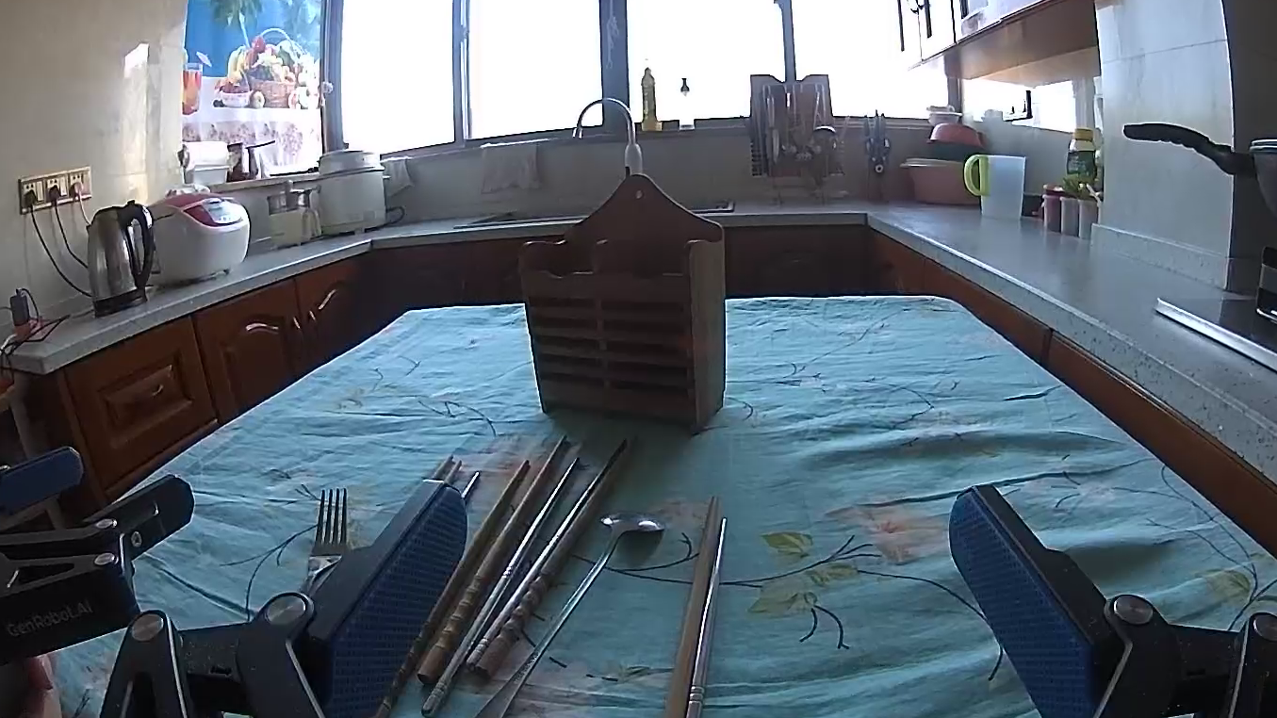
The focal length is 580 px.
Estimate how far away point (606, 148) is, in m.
1.940
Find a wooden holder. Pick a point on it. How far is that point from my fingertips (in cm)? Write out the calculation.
Where the fingertips would meet: at (709, 478), depth ≈ 12.9 cm
Wooden holder: at (622, 298), depth ≈ 41.1 cm
Forward = object depth - fingertip depth = 41.1 - 12.9 = 28.2 cm
Right of the fingertips ≈ -5.9 cm
Down from the fingertips ≈ -5.1 cm
Straight-line distance = √(forward² + right² + down²) = √(28.2² + (-5.9)² + (-5.1)²) = 29.3 cm
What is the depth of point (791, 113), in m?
1.721
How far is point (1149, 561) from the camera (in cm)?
21.4
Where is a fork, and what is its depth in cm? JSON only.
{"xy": [334, 528], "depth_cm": 28.5}
